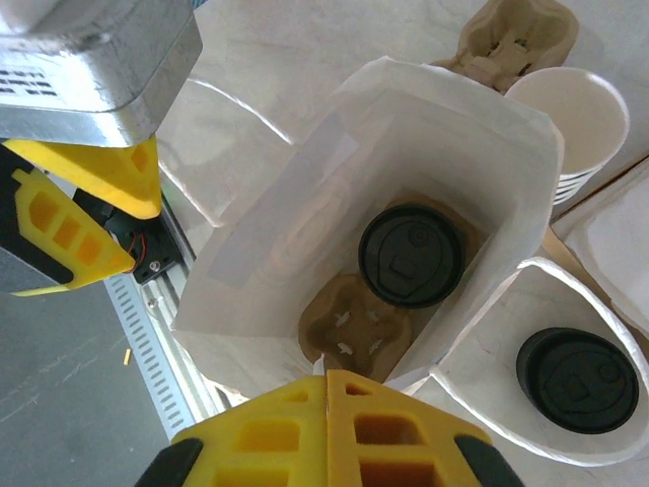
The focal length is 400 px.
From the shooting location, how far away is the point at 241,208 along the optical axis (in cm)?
24.4

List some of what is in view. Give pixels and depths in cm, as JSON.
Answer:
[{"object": "brown carrier", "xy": [350, 325], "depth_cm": 45.7}, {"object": "paper bag", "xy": [264, 254], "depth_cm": 28.2}]

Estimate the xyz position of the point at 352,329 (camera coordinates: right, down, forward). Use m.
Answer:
(0.037, 0.096, 0.456)

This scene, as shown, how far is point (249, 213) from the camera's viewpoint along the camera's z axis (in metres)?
0.251

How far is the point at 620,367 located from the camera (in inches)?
13.30

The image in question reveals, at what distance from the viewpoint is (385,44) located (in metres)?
0.542

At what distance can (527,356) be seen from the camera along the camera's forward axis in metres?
0.372

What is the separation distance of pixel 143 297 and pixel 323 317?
0.266 metres

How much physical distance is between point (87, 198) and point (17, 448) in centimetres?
36.3

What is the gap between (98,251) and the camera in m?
0.145

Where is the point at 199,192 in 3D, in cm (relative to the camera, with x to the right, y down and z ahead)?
(-16.8, -7.4, 55.6)

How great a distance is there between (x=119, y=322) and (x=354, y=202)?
38.8 centimetres

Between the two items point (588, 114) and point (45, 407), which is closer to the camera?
point (588, 114)

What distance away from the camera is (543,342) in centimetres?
36.7

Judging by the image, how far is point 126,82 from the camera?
0.077 m

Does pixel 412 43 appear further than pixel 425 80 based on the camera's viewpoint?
Yes
